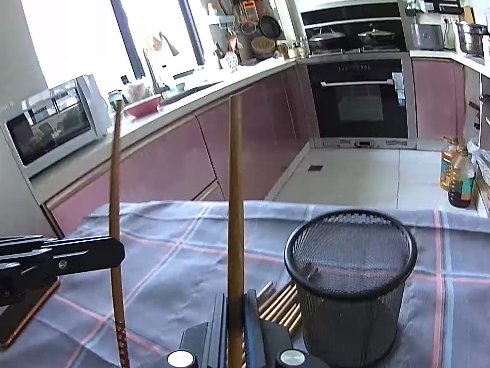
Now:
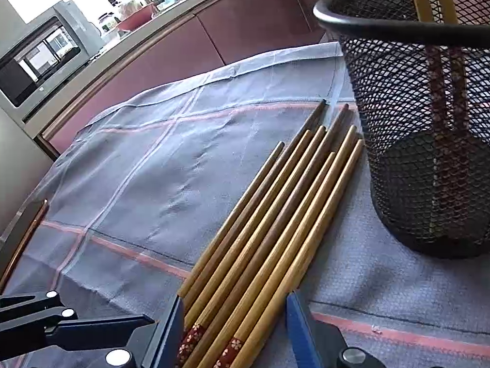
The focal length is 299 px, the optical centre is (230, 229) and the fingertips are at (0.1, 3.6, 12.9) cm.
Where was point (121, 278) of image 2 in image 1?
[138, 360]
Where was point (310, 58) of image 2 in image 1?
[285, 217]
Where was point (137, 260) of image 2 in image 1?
[151, 351]
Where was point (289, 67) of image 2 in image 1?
[269, 222]
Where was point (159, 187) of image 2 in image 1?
[166, 301]
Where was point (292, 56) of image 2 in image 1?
[272, 212]
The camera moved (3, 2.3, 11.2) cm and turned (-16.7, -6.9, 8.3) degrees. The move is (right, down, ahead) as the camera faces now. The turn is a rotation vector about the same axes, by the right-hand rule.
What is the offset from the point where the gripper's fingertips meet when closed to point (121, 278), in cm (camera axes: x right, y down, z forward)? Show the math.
Match in image 1: (138, 360)
Lens distortion: noticeable, but triangulation still works here
Corrected for the turn = (138, 360) rotated by (16.7, 6.9, -8.3) degrees = (194, 272)
Shift in x = 194 - 121 = 73 px
Pixels from centre = 194 - 230 = -36 px
Depth = (focal length * move right - pixels from centre * move ahead) / shift = (299 * 3 - (-36) * 11.2) / 73 = (897 - (-403.2)) / 73 = 1300.2 / 73 = 17.8 cm
Right of the camera ≈ -6.9 cm
Down from the camera ≈ 3.1 cm
Offset = (right, down, depth) - fingertips = (-6.9, 3.1, 17.8) - (0.1, 3.6, 12.9) = (-7.0, -0.5, 4.9) cm
Between the fingers? no
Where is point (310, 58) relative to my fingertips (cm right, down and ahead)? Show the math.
Match in image 1: (285, 217)
Lens distortion: too large to triangulate
Depth by eye ≈ 23.9 cm
Right of the camera ≈ 7.5 cm
Down from the camera ≈ -16.0 cm
Offset = (right, down, depth) - fingertips = (7.5, -16.0, 23.9) - (0.1, 3.6, 12.9) = (7.4, -19.6, 11.0) cm
Between the fingers? no
